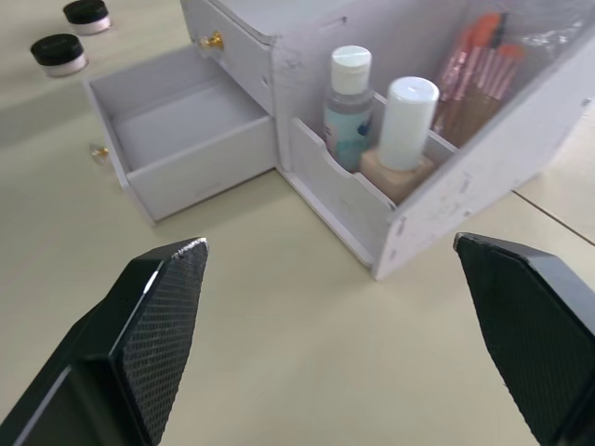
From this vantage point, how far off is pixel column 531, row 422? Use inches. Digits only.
2.8
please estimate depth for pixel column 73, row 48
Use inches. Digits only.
15.9
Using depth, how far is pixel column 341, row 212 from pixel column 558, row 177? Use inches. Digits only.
7.9
